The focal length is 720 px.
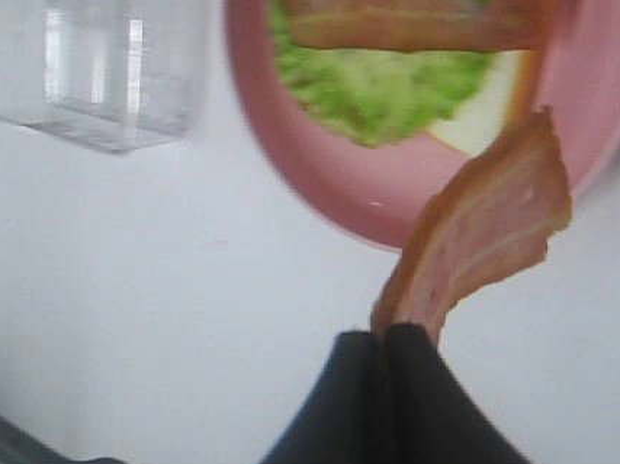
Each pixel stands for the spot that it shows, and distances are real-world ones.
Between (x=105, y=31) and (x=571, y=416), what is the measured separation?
344 mm

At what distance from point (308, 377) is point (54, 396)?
226mm

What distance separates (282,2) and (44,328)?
31.5cm

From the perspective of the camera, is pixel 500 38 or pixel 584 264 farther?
pixel 584 264

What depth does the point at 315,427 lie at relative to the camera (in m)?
0.09

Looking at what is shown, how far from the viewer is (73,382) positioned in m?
0.53

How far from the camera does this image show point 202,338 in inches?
17.64

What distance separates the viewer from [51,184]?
1.663ft

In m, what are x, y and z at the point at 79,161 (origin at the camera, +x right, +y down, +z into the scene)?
(-0.150, -0.046, 0.488)

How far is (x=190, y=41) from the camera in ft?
1.36

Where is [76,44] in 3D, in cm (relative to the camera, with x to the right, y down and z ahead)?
(-14.7, -11.9, 47.0)

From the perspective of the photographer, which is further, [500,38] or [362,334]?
[500,38]

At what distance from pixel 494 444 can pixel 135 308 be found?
41.8 cm

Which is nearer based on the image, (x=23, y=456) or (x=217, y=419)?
(x=217, y=419)

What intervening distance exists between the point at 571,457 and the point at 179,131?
0.897 ft

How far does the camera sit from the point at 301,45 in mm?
341

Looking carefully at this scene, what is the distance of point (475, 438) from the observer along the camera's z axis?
0.274 feet

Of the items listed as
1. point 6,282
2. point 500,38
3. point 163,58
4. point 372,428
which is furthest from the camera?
point 6,282

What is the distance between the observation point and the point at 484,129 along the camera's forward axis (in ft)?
0.99

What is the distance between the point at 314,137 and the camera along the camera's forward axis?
0.37 meters

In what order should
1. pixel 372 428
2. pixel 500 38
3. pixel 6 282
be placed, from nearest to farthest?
pixel 372 428
pixel 500 38
pixel 6 282

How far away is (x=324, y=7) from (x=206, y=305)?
0.644 ft

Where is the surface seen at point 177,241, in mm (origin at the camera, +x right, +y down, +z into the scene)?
(-79, 5, 448)
